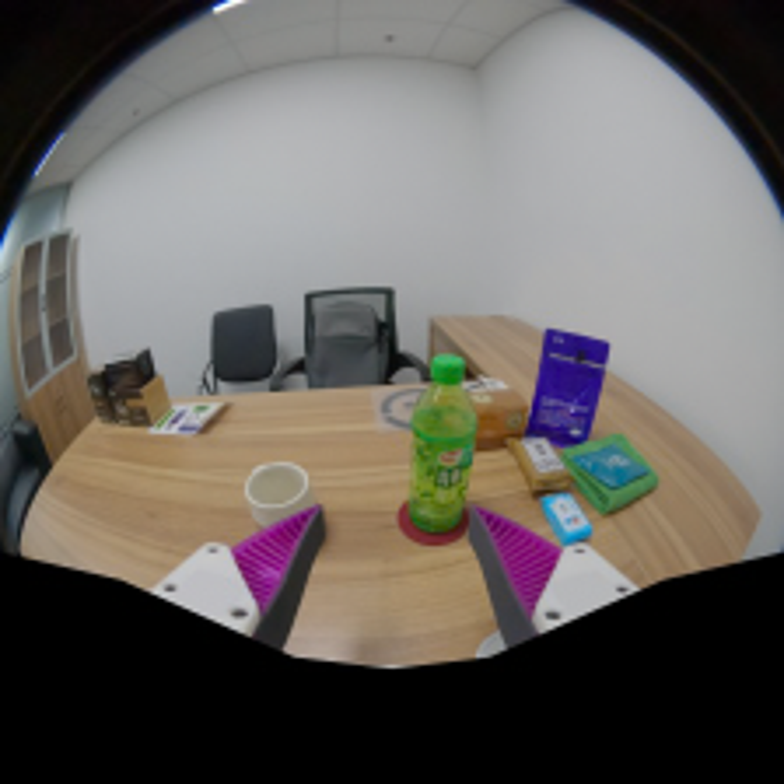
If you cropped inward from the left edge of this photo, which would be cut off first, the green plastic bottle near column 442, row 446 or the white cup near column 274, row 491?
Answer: the white cup
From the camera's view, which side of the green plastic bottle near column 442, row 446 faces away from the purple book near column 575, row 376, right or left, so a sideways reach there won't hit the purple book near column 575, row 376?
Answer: left
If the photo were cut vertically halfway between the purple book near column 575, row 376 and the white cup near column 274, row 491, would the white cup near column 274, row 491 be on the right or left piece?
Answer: left
